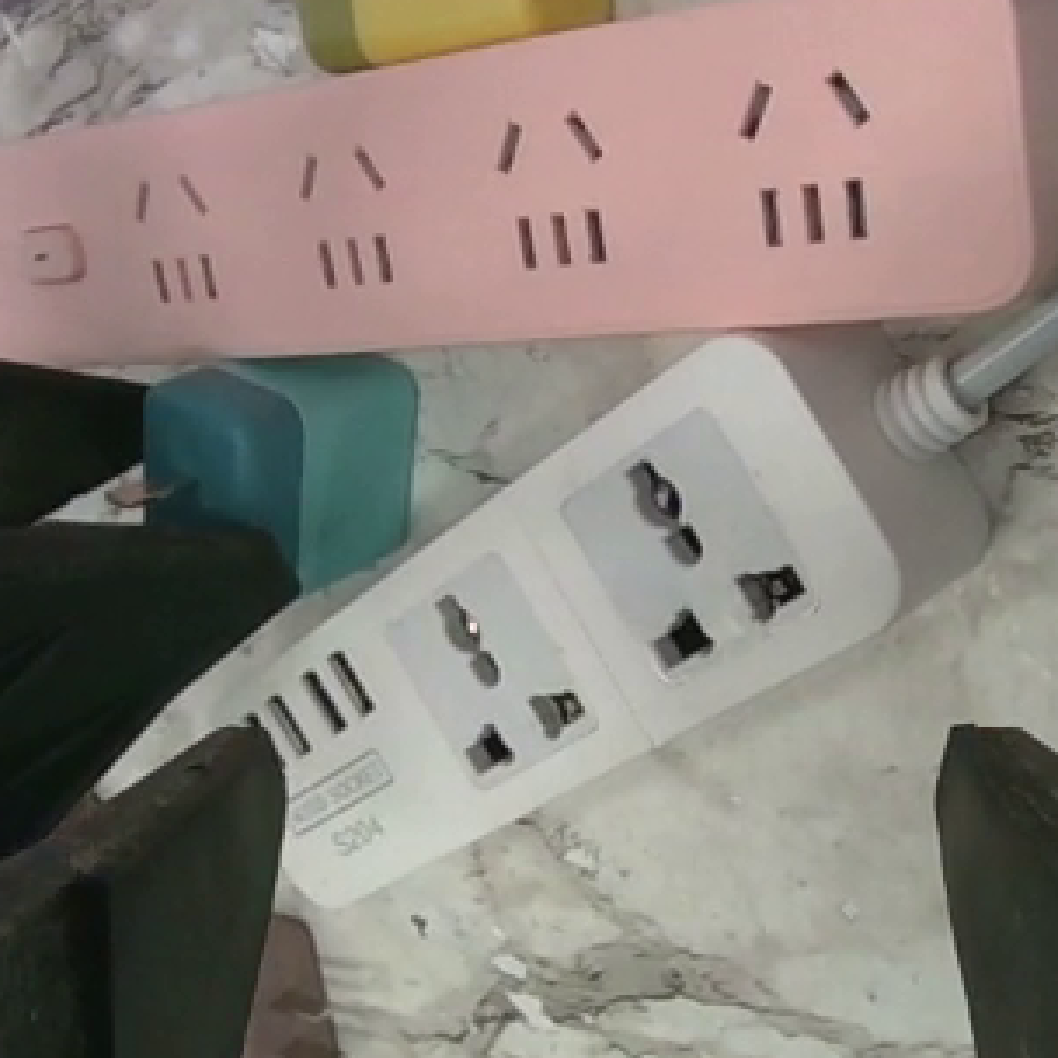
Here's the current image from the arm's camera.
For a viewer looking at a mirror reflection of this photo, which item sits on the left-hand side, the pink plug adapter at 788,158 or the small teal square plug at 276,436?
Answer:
the pink plug adapter
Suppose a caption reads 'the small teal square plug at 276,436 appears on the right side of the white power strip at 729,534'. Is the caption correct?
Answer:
no
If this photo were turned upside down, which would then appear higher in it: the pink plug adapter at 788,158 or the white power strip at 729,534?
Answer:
the white power strip
